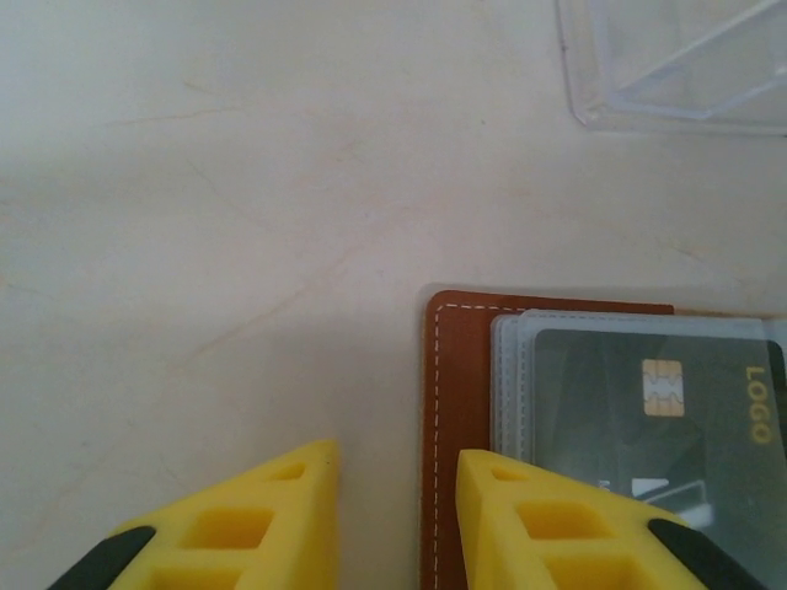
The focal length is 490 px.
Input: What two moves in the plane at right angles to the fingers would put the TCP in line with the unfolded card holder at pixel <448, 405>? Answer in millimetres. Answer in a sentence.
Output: Go 9 millimetres to the right and 9 millimetres up.
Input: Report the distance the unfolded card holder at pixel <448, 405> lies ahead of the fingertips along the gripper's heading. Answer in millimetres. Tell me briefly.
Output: The unfolded card holder at pixel <448, 405>: 10 millimetres.
